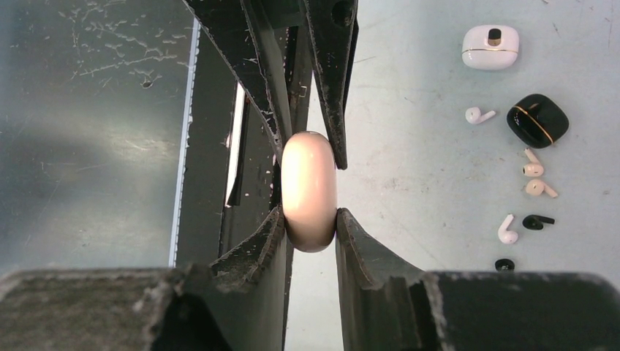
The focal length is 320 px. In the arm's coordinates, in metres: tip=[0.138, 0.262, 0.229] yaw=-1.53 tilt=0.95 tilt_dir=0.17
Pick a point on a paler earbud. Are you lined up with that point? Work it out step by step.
Paler earbud: pixel (537, 186)
Going straight down, the gripper lands at: (311, 213)
Gap right in the picture ≈ 0.198 m
Gap up in the picture ≈ 0.016 m
Picture right, in the arm's axes = (cos(yaw), sin(yaw)) = (cos(-1.53), sin(-1.53)) = (0.041, -0.999)
Picture up, in the arm's axes = (-sin(yaw), cos(yaw)) = (0.999, 0.041)
Move = gap right * picture right + gap up * picture up = 0.198 * (0.041, -0.999) + 0.016 * (0.999, 0.041) = (0.024, -0.197) m
Target = tip + move = (0.138, 0.262) + (0.024, -0.197) = (0.162, 0.065) m
Distance to move = sqrt(0.024^2 + (-0.197)^2) = 0.198 m
Lined up (within 0.02 m)? 0.198 >= 0.02, so no
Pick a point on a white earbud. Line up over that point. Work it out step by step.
White earbud: pixel (474, 118)
Going straight down, the gripper lands at: (311, 213)
Gap right in the picture ≈ 0.139 m
Gap up in the picture ≈ 0.088 m
Picture right, in the arm's axes = (cos(yaw), sin(yaw)) = (cos(-1.53), sin(-1.53)) = (0.041, -0.999)
Picture up, in the arm's axes = (-sin(yaw), cos(yaw)) = (0.999, 0.041)
Move = gap right * picture right + gap up * picture up = 0.139 * (0.041, -0.999) + 0.088 * (0.999, 0.041) = (0.094, -0.135) m
Target = tip + move = (0.138, 0.262) + (0.094, -0.135) = (0.232, 0.127) m
Distance to move = sqrt(0.094^2 + (-0.135)^2) = 0.165 m
Lined up before moving (within 0.02 m)? 0.165 >= 0.02, so no
